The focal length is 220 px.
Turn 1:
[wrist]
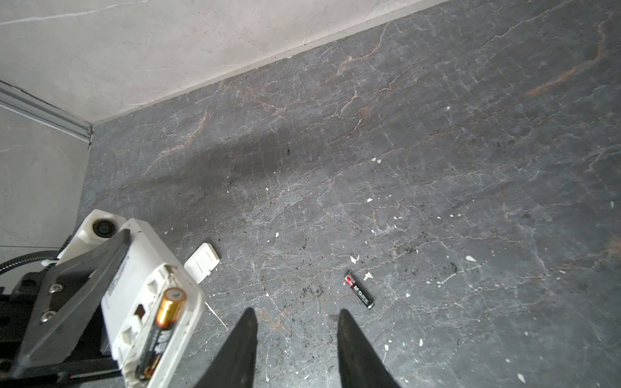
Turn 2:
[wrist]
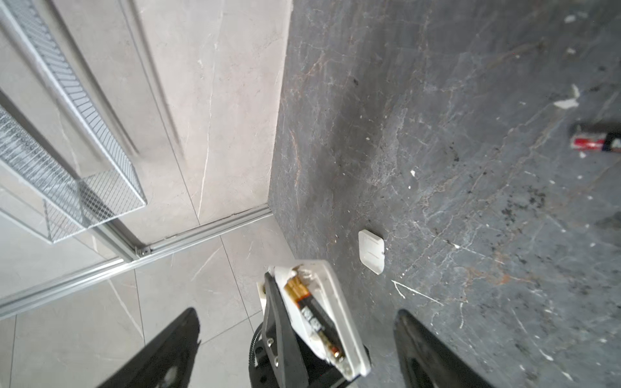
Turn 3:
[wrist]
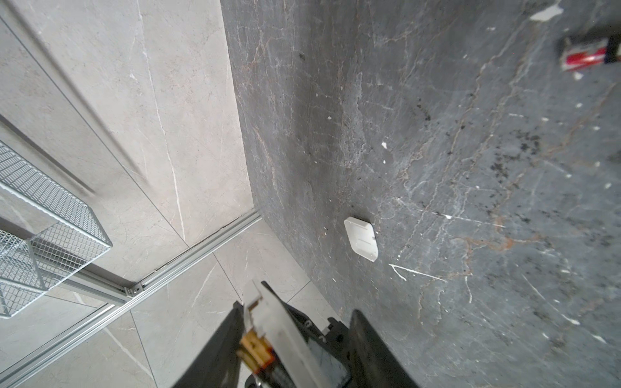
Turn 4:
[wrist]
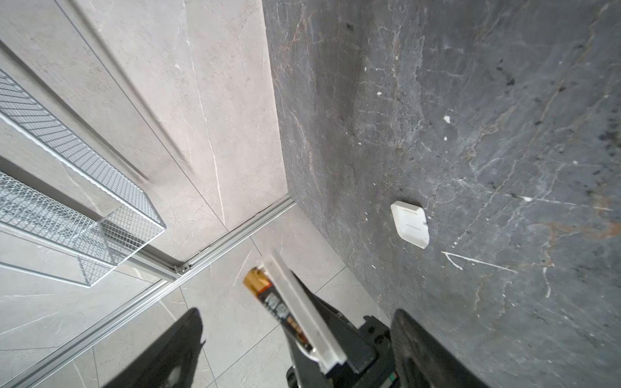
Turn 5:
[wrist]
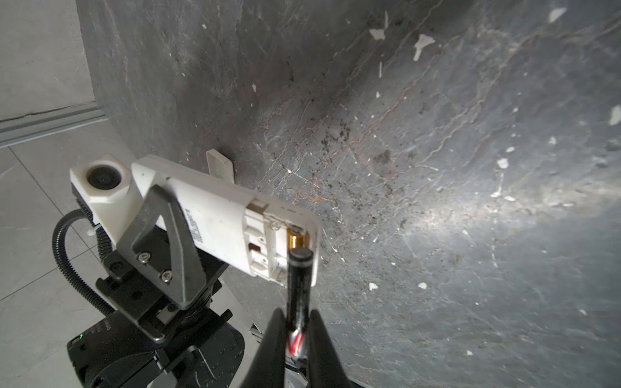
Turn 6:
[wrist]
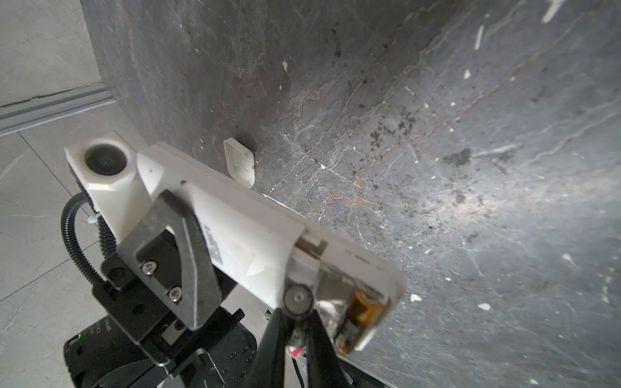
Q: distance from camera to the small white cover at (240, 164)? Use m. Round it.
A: The small white cover at (240, 164) sits about 0.27 m away.
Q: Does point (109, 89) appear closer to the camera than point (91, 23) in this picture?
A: no
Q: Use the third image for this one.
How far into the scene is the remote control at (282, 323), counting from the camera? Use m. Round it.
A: Close to 0.07 m.
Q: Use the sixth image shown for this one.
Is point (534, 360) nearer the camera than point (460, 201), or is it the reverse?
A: Point (460, 201).
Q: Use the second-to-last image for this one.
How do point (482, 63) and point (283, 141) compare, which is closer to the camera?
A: Point (482, 63) is closest.
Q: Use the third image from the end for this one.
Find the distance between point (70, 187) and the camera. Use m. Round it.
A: It's 0.35 m away.
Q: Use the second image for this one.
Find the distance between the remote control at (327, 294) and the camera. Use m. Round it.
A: About 0.10 m from the camera.
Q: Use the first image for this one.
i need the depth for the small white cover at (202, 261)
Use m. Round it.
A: It's roughly 0.34 m from the lens.
